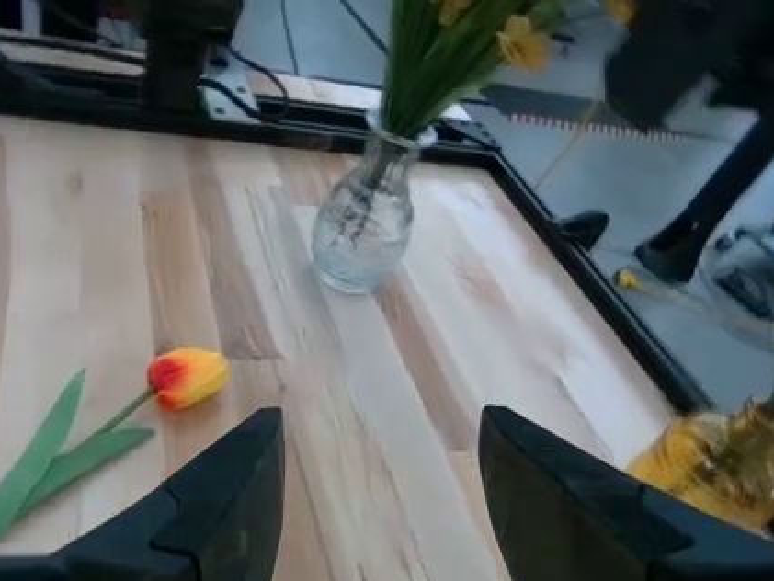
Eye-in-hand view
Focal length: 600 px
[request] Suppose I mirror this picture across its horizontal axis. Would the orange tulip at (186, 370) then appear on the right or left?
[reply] Left.
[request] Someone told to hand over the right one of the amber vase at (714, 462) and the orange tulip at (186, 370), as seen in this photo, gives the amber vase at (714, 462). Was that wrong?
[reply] No.
